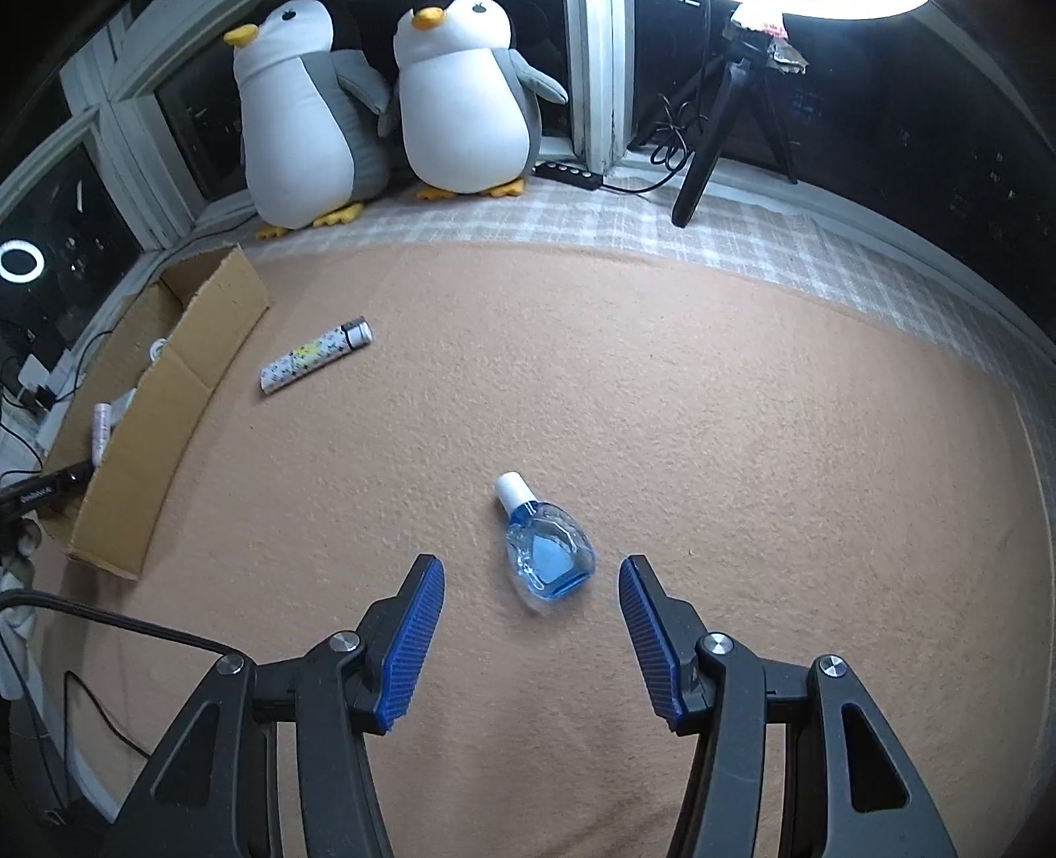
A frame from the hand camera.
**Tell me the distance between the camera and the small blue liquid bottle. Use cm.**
15.8

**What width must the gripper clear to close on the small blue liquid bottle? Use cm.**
3.0

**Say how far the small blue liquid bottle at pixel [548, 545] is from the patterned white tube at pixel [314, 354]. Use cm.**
18.7

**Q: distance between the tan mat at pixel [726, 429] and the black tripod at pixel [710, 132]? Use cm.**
24.3

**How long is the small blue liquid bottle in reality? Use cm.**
5.8

